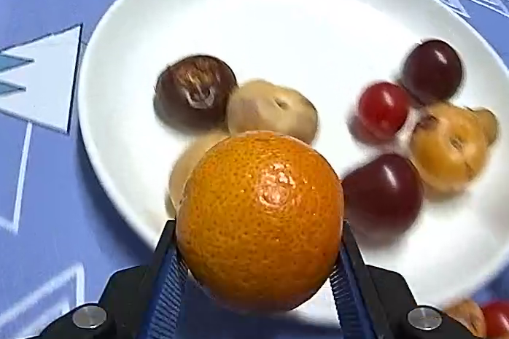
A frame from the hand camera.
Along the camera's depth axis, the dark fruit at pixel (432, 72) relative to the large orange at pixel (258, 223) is farther.
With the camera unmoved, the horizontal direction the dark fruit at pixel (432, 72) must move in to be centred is left.
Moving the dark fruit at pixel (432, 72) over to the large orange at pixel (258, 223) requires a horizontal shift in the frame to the left.
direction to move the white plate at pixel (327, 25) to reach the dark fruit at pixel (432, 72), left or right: right
